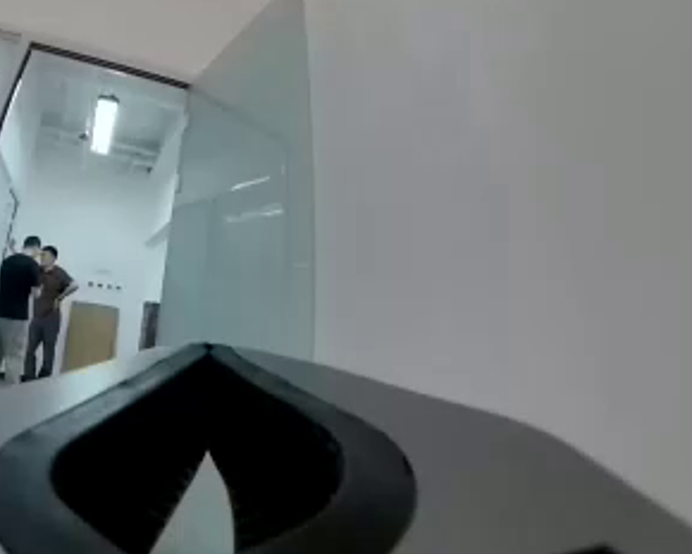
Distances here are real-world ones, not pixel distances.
### Distance of the point at (x=311, y=120) relative to the point at (x=189, y=108)? Round it.
100 centimeters

### In terms of distance from the camera, by what margin does the point at (x=189, y=108) exceed the point at (x=251, y=173)? Round it.
44 centimeters

### Estimate the camera's range to the point at (x=299, y=242). Round it.
93 centimeters

### Estimate the distance that separates the point at (x=251, y=173) and the point at (x=256, y=232). Round it.
21 centimeters

### Using depth, how far is the point at (x=144, y=39) from the point at (x=299, y=242)? Round it.
150 centimeters

